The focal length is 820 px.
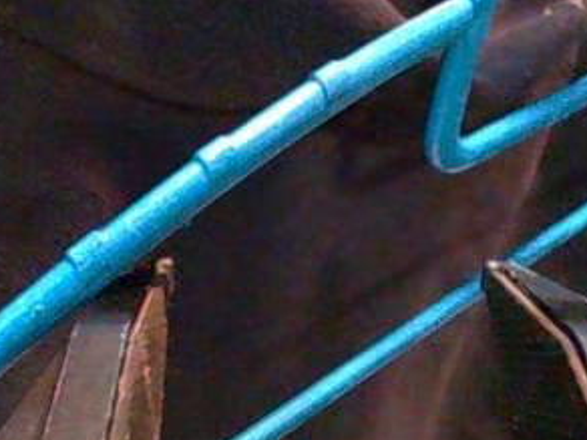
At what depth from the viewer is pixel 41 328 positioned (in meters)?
0.085

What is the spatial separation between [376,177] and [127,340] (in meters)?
0.073

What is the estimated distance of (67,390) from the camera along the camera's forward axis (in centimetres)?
8.2

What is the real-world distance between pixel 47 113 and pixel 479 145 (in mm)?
64

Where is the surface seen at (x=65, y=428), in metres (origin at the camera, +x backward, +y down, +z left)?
(-0.077, 0.020, 0.021)

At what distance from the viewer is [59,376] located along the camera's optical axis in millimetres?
84

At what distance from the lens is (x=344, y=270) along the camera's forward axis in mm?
159

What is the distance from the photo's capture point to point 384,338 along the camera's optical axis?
0.165 m

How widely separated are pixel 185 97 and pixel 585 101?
0.246ft

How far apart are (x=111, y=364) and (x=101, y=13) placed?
1.95 inches

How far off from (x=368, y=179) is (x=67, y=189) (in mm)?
57

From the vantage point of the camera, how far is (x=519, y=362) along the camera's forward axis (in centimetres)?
10.0

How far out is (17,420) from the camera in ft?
0.258

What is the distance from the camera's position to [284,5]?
11.6cm

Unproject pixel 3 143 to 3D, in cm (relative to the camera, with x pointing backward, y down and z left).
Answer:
(-11.0, -1.1, 4.0)

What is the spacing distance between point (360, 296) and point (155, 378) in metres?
0.076

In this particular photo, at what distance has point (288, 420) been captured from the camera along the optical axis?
0.155m

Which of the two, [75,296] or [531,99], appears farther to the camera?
[531,99]

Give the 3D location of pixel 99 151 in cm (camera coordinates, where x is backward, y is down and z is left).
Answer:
(-11.8, -1.0, 2.8)
